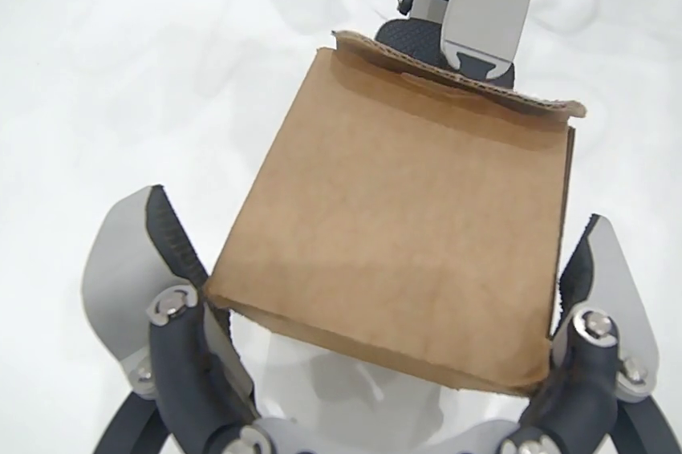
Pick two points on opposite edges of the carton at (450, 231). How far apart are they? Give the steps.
Actual size ≈ 8.1 cm
Endpoints: (262, 165), (557, 269)
Size in pixels = √((557 − 262)² + (269 − 165)²) = 313 px
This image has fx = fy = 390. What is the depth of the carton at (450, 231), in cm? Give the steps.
Distance from the camera = focal length × actual size / size in pixels = 390 × 8.1 / 313 = 10.1 cm
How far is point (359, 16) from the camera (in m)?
0.23
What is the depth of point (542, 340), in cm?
8.9
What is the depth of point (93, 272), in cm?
8.0
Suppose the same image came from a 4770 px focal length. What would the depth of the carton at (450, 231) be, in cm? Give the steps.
Distance from the camera = focal length × actual size / size in pixels = 4770 × 8.1 / 313 = 123.4 cm
